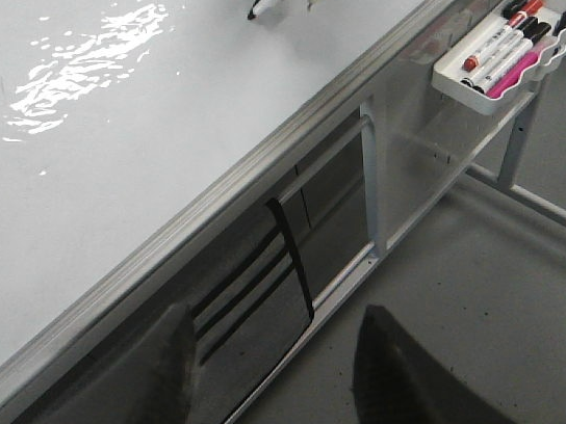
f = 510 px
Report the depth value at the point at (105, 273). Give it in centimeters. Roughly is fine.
33 cm
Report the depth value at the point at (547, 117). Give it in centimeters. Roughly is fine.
139 cm
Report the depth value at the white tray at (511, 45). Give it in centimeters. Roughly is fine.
60 cm
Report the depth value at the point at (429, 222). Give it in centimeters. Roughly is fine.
128 cm
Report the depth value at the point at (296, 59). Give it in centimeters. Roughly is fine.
38 cm
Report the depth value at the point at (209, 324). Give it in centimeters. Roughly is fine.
50 cm
